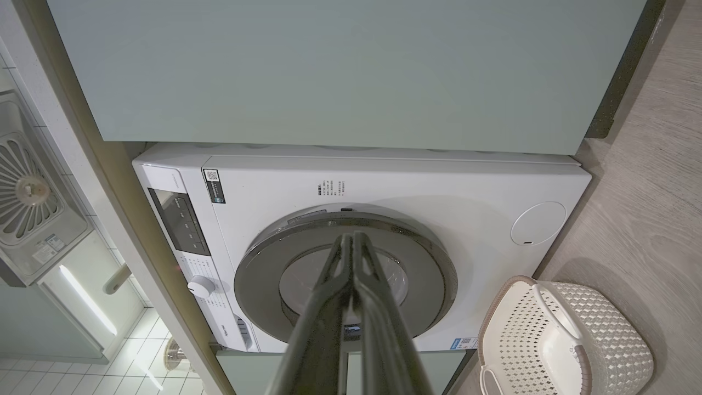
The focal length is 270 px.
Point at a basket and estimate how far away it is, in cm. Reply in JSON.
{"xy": [561, 347], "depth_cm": 56.3}
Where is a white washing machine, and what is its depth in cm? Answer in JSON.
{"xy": [459, 212], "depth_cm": 50.6}
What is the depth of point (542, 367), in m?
0.591
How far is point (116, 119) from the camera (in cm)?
40.1
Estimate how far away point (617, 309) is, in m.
0.447
